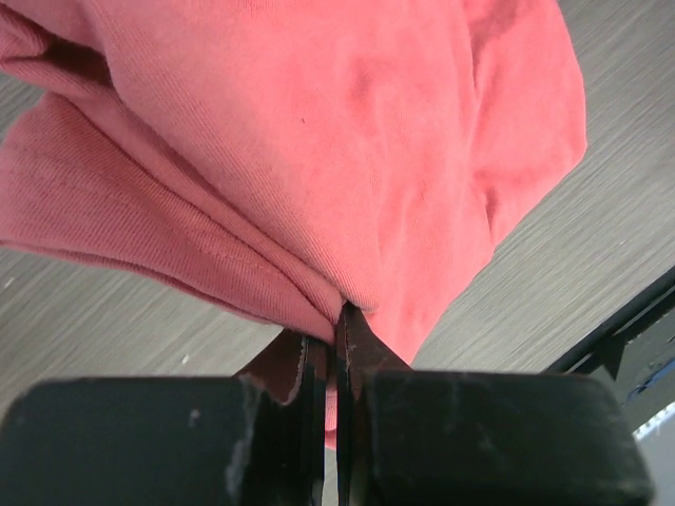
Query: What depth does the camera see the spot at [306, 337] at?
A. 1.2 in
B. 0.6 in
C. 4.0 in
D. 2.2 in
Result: C. 4.0 in
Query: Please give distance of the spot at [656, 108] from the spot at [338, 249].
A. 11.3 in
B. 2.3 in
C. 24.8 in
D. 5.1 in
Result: A. 11.3 in
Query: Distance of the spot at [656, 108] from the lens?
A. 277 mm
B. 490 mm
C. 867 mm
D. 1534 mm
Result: A. 277 mm
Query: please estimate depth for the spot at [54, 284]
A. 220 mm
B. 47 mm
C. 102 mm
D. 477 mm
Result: A. 220 mm
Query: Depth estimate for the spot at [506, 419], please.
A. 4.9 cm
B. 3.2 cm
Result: B. 3.2 cm
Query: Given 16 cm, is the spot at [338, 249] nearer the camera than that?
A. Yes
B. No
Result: A. Yes
